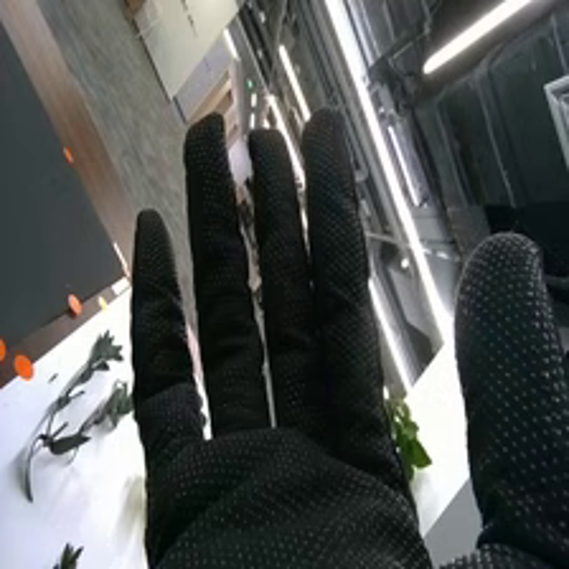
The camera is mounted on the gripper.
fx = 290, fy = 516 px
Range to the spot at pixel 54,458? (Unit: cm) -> 19.1 cm.
